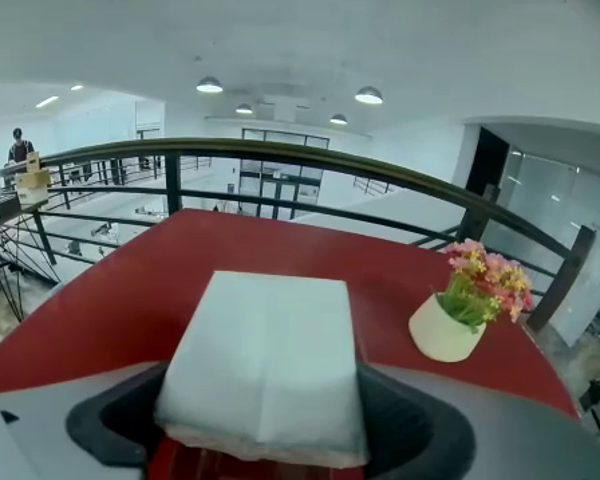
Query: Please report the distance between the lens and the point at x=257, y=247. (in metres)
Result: 0.542 m.
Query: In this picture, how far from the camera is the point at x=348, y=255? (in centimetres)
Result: 60.2 cm.
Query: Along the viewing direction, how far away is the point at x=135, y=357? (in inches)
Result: 7.1 in.
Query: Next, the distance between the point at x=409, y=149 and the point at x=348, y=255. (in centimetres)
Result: 508.1 cm.
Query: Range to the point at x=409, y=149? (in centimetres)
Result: 449.9 cm.
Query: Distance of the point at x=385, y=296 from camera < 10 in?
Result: Nope.
